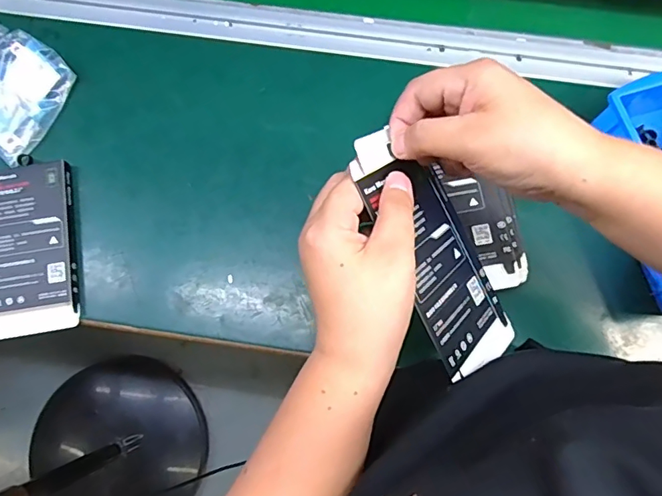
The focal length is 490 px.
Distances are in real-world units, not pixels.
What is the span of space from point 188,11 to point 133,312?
1.008 feet

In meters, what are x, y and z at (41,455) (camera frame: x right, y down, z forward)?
(-0.661, 0.473, 1.089)

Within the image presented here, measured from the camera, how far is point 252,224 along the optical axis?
44.6 cm

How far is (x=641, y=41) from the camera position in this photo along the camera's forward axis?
49.9 cm

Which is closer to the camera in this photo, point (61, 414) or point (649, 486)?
point (649, 486)

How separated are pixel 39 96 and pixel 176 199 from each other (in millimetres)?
162

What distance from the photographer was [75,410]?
1171 millimetres

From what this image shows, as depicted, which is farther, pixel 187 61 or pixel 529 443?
pixel 187 61

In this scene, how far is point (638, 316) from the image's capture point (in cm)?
43.2

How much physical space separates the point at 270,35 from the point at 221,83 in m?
0.07

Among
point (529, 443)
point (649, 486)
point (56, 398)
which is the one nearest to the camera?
point (649, 486)

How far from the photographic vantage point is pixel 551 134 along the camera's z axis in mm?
255

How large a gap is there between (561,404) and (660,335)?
27.0 cm

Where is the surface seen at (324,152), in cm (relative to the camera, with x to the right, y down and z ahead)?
(-0.6, -9.1, 46.3)

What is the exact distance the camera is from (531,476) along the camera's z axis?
0.18m

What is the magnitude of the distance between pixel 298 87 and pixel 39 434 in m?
1.06

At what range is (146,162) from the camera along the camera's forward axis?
454 millimetres

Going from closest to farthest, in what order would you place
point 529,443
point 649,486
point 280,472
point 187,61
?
point 649,486 → point 529,443 → point 280,472 → point 187,61

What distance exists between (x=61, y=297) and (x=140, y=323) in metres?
0.07

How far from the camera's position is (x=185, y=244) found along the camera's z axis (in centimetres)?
43.8

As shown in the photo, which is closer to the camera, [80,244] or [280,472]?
[280,472]

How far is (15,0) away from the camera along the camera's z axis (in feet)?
1.58

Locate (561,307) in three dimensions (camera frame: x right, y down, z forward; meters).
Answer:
(0.209, 0.054, 0.449)
